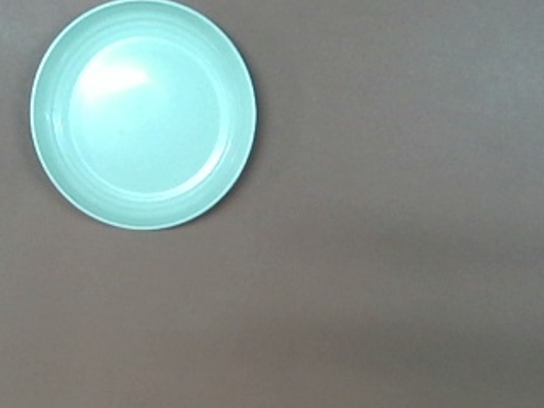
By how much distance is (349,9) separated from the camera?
1.991ft

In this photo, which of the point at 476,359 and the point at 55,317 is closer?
the point at 55,317

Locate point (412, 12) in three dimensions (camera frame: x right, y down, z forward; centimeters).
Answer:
(11.8, -16.3, 61.3)

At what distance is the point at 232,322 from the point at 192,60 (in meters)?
0.245

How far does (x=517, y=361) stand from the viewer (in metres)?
0.663

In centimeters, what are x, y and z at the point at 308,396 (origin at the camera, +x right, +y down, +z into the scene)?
(3.6, 19.2, 64.9)

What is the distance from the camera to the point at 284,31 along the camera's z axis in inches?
23.78

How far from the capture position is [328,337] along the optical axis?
642mm

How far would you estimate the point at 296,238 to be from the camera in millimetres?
627

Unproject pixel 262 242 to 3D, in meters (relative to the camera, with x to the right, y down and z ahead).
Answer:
(-0.010, 0.037, 0.625)

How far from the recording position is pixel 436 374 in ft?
2.158

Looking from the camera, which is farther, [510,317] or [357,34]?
[510,317]

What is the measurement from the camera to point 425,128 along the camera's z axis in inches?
24.66

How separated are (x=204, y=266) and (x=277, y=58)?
0.651 ft

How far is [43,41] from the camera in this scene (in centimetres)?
58.3

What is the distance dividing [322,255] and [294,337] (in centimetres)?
8.4

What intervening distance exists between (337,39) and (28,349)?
41.1cm

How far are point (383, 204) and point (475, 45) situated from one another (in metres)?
0.157

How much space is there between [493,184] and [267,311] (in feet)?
0.776

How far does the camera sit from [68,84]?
579mm

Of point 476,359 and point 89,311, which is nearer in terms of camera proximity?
point 89,311
